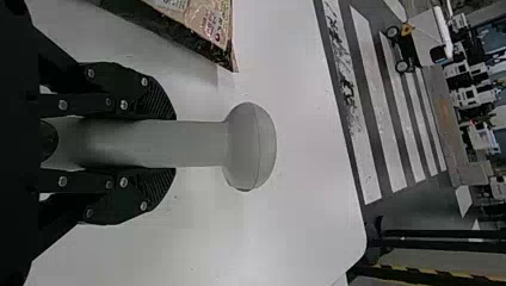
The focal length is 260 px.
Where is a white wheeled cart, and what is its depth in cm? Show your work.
Pixel: (423, 38)
Edge pixels: (413, 16), (427, 66)
Apparent size = √((427 − 413)² + (66 − 16)²) = 52 px
Real size ≈ 74.9 cm
Distance from the camera = focal length × real size ÷ apparent size = 260 × 74.9 ÷ 52 = 374.5 cm
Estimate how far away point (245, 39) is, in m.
0.373
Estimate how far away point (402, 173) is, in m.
3.128
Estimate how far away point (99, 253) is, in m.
0.194
